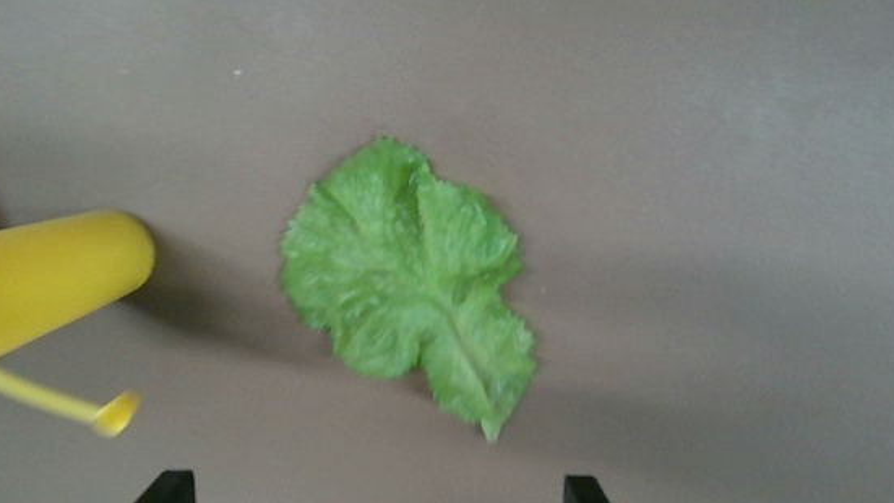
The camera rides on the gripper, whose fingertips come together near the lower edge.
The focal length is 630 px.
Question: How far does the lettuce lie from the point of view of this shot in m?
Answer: 0.324

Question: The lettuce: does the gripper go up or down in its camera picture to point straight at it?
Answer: up

